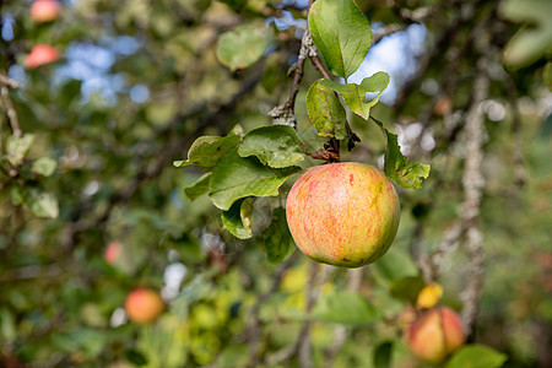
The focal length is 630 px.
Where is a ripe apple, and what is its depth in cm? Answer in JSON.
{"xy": [344, 214], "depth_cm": 42.2}
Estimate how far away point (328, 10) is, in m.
0.421
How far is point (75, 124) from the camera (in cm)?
91.7
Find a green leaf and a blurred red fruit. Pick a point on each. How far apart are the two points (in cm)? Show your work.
Green leaf: pixel (244, 179), depth ≈ 43.7 cm
Blurred red fruit: pixel (436, 334), depth ≈ 68.9 cm
Gap in the image plane ≈ 25.8 cm
Depth gap = 68.9 - 43.7 = 25.2 cm
Distance = √(gap in the image plane² + depth gap²) = √(25.8² + 25.2²) = 36.1 cm
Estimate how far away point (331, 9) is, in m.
0.422
